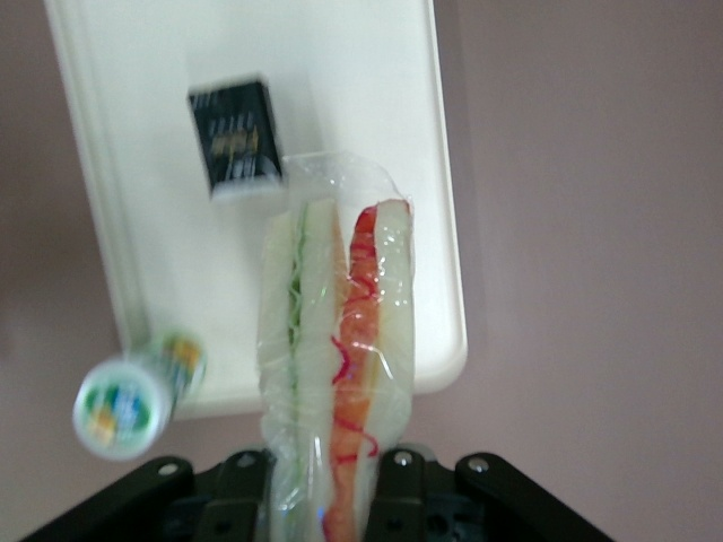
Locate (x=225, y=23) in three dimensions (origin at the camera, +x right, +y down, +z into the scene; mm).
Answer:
(-101, -178, 308)

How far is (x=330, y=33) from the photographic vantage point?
1.009ft

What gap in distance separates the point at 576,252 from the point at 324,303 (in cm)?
25.8

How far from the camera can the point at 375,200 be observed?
10.90 inches

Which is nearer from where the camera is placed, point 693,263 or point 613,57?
point 613,57

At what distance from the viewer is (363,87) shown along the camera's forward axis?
0.31m

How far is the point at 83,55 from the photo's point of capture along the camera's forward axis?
12.34 inches

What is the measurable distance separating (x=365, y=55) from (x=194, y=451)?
341mm

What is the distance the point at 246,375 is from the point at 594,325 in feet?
0.91

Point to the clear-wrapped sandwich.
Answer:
(336,361)

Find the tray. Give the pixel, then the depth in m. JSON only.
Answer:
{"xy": [373, 148], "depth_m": 0.319}

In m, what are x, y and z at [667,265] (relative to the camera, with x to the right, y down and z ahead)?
(0.230, -0.004, 0.330)

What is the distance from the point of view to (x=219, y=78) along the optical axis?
31.4 cm

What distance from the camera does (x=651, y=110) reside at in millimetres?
312

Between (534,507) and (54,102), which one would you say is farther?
(54,102)

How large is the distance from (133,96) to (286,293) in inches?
10.32

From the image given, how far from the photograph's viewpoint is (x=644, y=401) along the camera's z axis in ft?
1.14

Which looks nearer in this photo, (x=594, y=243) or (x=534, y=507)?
(x=534, y=507)

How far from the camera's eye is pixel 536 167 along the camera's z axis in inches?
12.61
